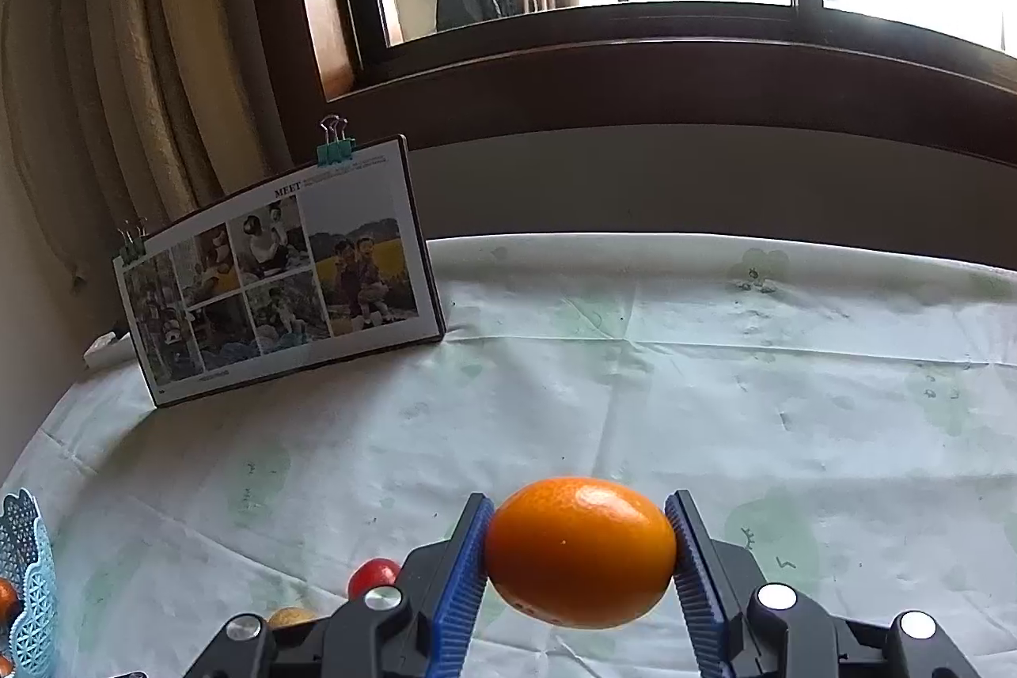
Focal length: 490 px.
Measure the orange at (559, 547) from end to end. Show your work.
True size ≈ 4.2 cm
Endpoints: (486, 533), (672, 570)
Apparent size = √((672 − 486)² + (570 − 533)²) = 190 px
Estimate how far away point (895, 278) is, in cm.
31.3
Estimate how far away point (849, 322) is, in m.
0.29
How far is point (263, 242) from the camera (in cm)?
28.6
